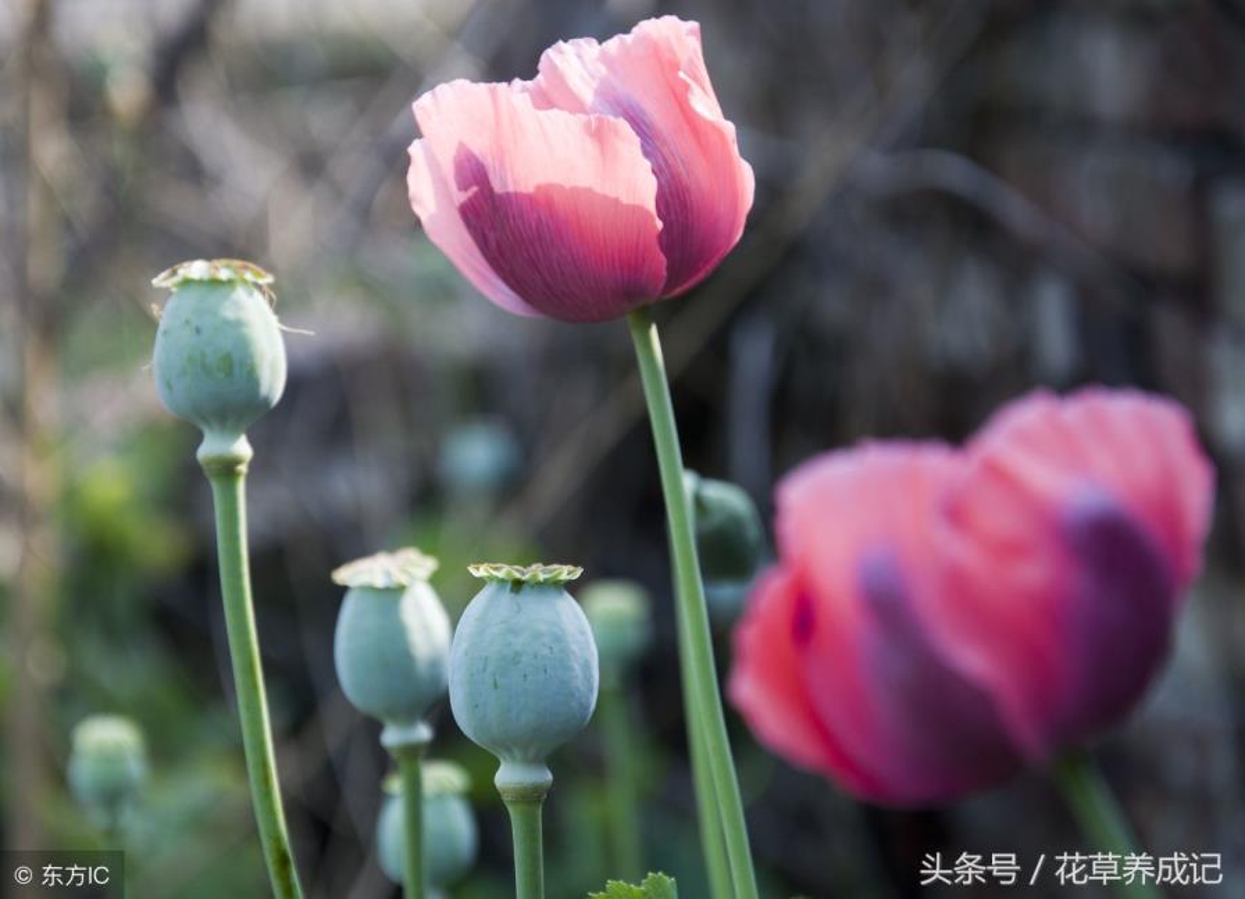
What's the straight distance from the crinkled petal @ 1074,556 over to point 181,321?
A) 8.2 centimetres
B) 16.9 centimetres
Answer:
B) 16.9 centimetres
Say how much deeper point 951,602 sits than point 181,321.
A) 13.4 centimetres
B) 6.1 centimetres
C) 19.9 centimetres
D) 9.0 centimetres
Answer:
D) 9.0 centimetres
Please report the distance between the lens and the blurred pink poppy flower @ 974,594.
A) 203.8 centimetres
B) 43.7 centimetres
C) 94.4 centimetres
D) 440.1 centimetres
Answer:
B) 43.7 centimetres
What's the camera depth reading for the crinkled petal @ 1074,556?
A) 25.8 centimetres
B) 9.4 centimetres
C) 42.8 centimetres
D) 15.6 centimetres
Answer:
C) 42.8 centimetres
